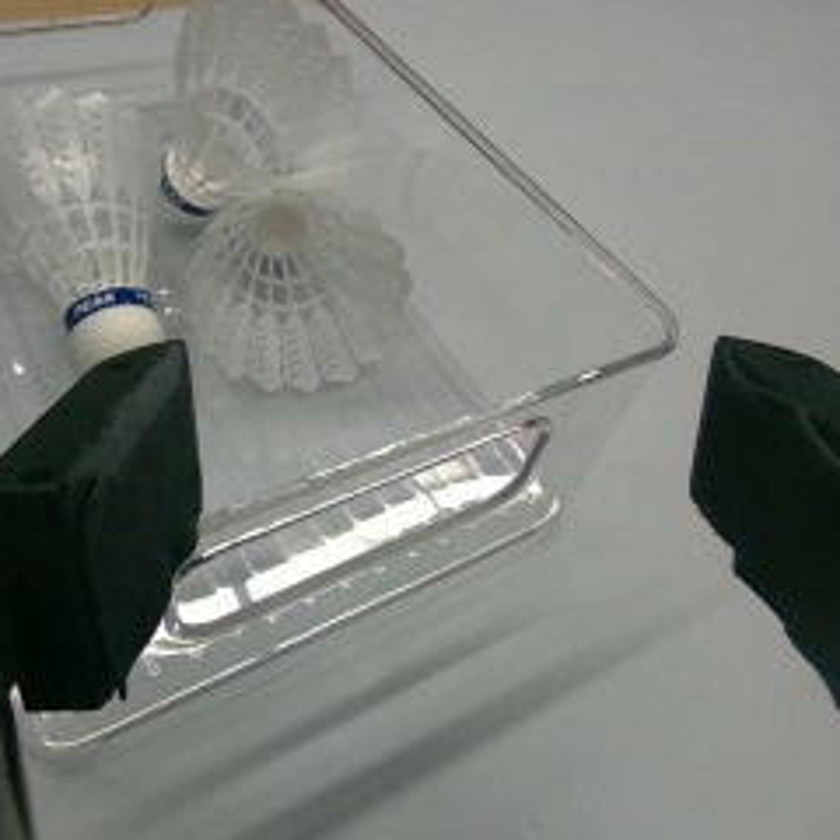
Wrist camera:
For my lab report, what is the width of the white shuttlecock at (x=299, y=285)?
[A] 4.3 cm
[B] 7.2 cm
B
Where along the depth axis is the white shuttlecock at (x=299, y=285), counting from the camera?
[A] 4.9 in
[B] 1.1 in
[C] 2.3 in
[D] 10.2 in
D
